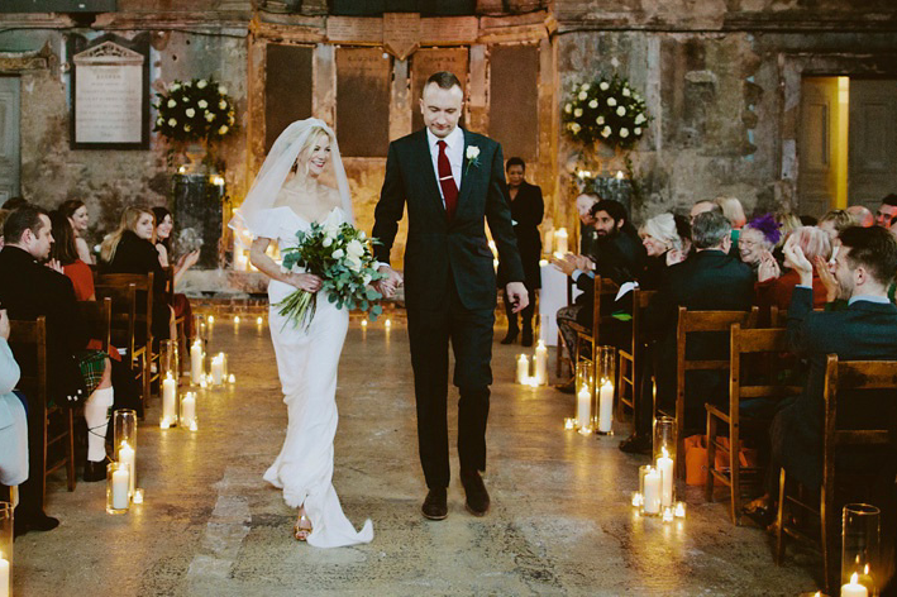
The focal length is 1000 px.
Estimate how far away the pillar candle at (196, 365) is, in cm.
754.3
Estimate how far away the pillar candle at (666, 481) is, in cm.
474.2
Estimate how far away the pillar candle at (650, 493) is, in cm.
475.4
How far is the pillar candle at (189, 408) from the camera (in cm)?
635.9
